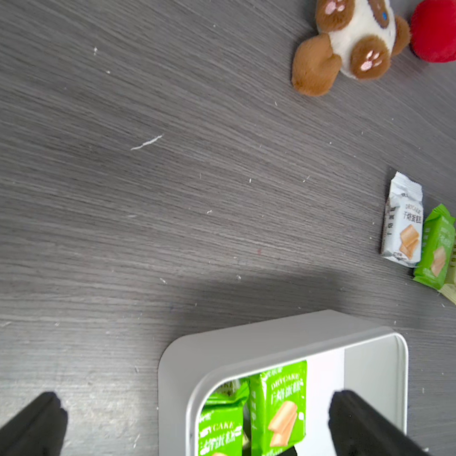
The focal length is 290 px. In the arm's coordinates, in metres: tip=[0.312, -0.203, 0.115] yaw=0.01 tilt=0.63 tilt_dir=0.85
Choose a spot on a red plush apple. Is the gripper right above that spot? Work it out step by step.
Red plush apple: pixel (441, 24)
Where the gripper would land: (119, 330)
Offset right in the image: about 0.304 m
Offset up in the image: about 0.252 m
Image right, in the arm's axes = (cos(yaw), sin(yaw)) = (cos(0.01), sin(0.01)) = (1.000, 0.010)
Image up, in the arm's axes = (-sin(yaw), cos(yaw)) = (-0.010, 1.000)
Move = offset right * image right + offset up * image up = 0.304 * (1.000, 0.010) + 0.252 * (-0.010, 1.000) = (0.301, 0.255) m
Target = tip + move = (0.312, -0.203) + (0.301, 0.255) = (0.613, 0.052) m
Distance to move = sqrt(0.301^2 + 0.255^2) = 0.394 m
Lined up (within 0.02 m)? 0.394 >= 0.02, so no
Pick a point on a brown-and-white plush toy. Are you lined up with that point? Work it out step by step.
Brown-and-white plush toy: pixel (361, 29)
Where the gripper would land: (119, 330)
Offset right in the image: about 0.176 m
Offset up in the image: about 0.206 m
Image right, in the arm's axes = (cos(yaw), sin(yaw)) = (cos(0.01), sin(0.01)) = (1.000, 0.010)
Image up, in the arm's axes = (-sin(yaw), cos(yaw)) = (-0.010, 1.000)
Move = offset right * image right + offset up * image up = 0.176 * (1.000, 0.010) + 0.206 * (-0.010, 1.000) = (0.174, 0.208) m
Target = tip + move = (0.312, -0.203) + (0.174, 0.208) = (0.486, 0.005) m
Distance to move = sqrt(0.174^2 + 0.208^2) = 0.271 m
Lined up (within 0.02 m)? 0.271 >= 0.02, so no
